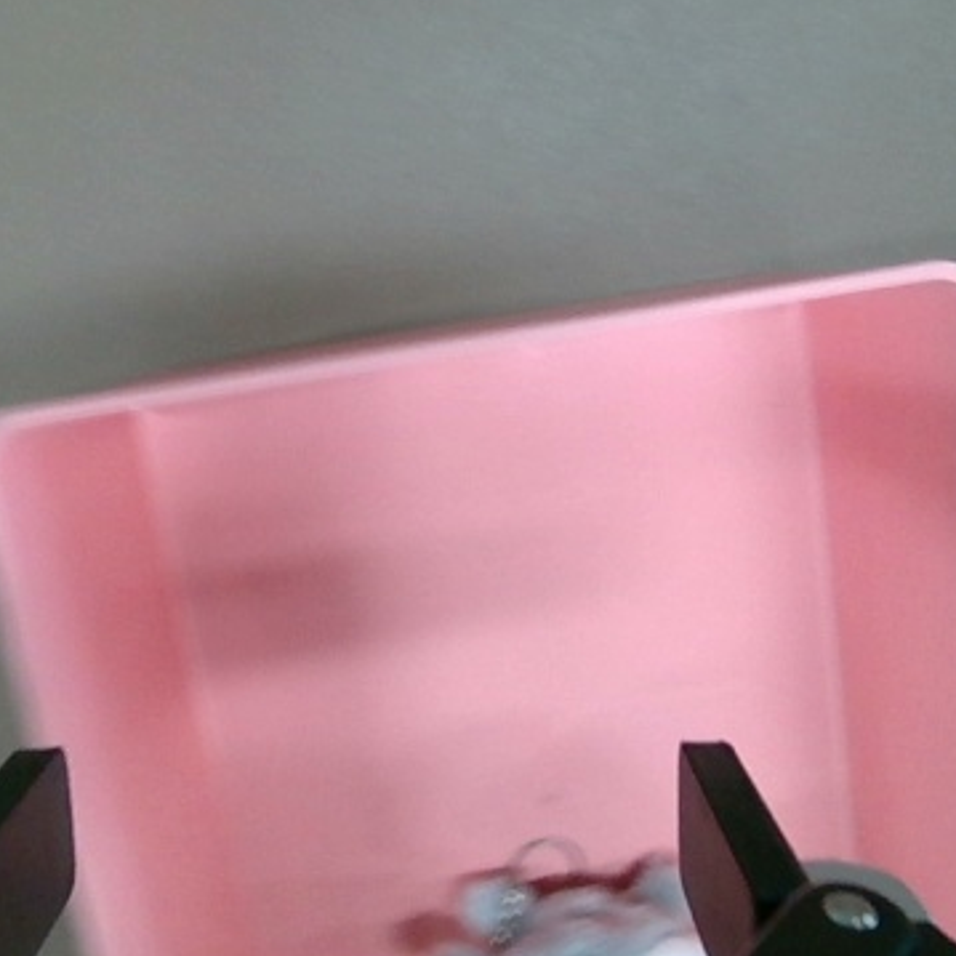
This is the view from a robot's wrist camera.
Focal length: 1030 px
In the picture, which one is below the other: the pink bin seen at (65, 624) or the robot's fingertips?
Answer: the robot's fingertips
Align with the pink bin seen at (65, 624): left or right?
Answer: left
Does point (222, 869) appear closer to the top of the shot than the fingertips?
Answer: no
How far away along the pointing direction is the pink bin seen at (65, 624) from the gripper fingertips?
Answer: 0.107m
